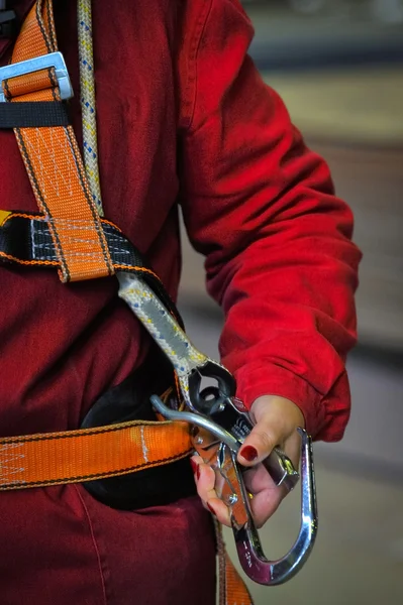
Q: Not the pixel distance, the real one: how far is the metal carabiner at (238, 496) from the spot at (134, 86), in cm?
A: ~36.3 centimetres.
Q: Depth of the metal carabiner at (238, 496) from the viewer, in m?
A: ~1.136 metres.
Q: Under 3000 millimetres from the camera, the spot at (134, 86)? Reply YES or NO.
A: YES.
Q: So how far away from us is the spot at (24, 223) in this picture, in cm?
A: ~110.1 centimetres.
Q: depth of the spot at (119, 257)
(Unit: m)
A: ~1.132 metres.
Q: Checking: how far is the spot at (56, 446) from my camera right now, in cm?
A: ~114.0 centimetres.
